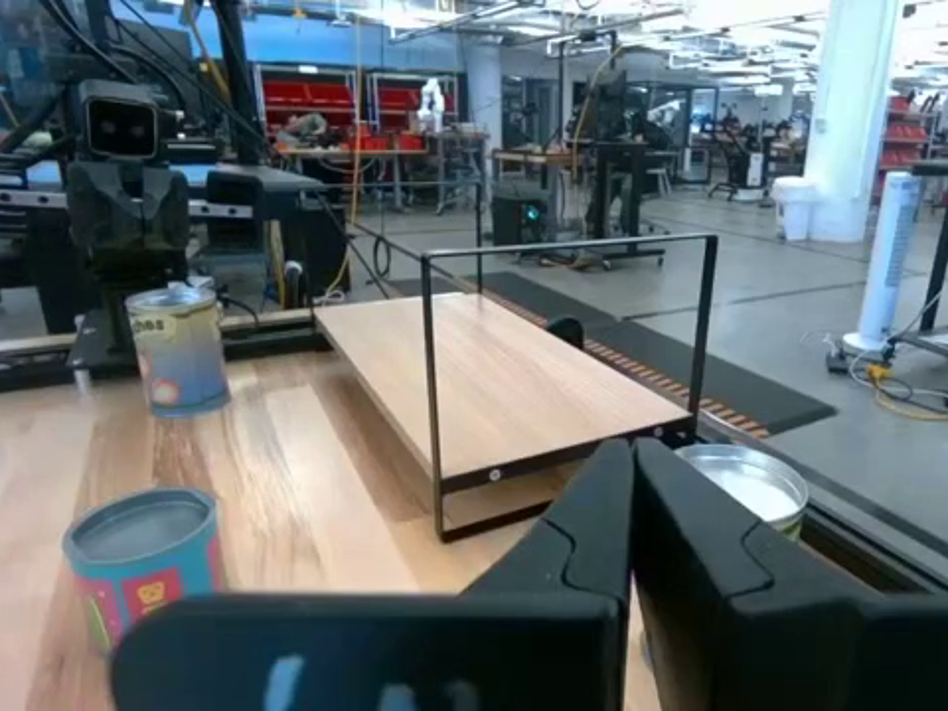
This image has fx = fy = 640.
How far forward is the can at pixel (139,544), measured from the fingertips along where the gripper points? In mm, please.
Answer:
169 millimeters
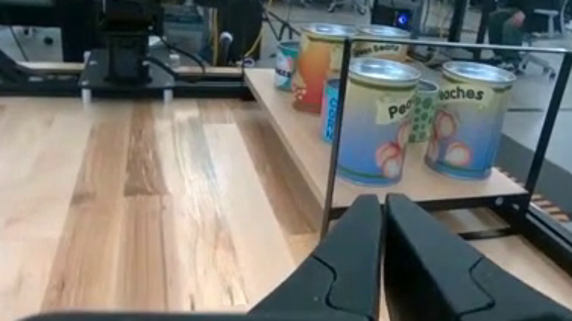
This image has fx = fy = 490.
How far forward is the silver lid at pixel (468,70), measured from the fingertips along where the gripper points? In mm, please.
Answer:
363 millimeters
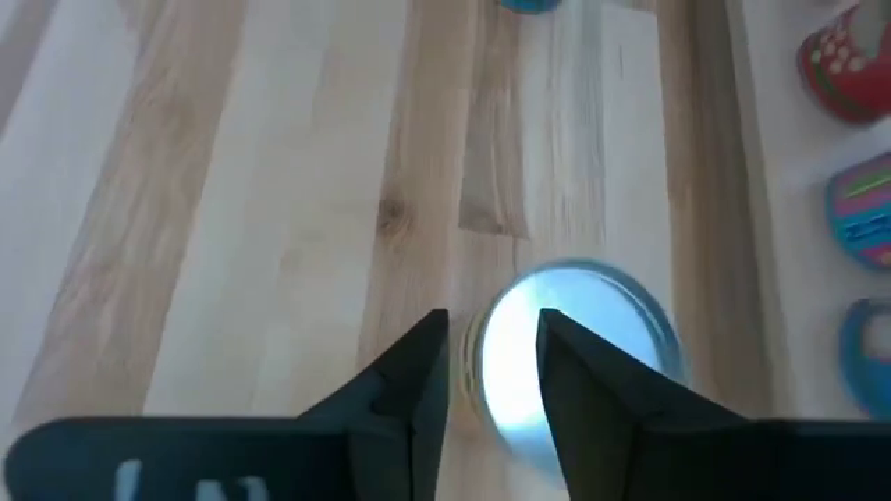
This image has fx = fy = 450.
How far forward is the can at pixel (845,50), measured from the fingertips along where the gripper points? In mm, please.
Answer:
178 millimeters
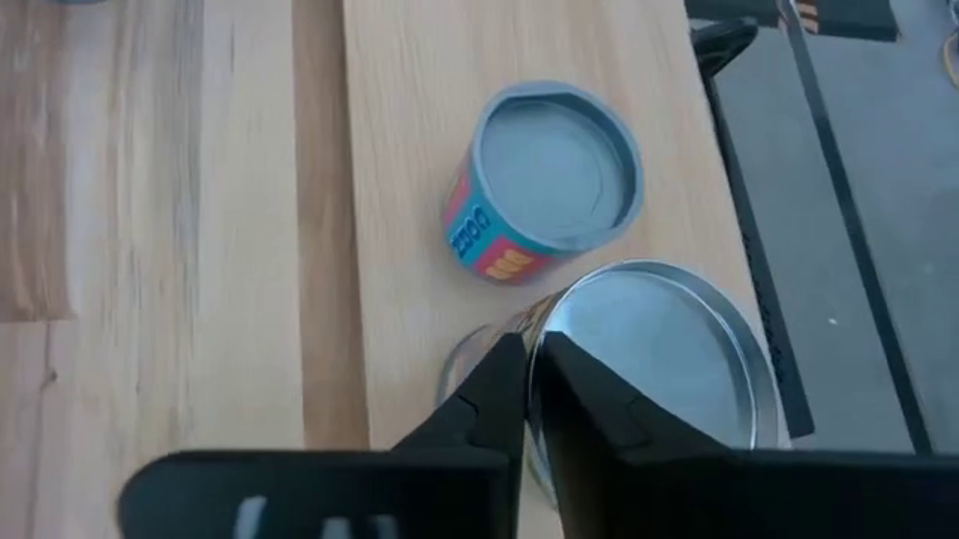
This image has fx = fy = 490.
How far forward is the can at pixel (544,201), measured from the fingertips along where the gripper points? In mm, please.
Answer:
63 millimeters
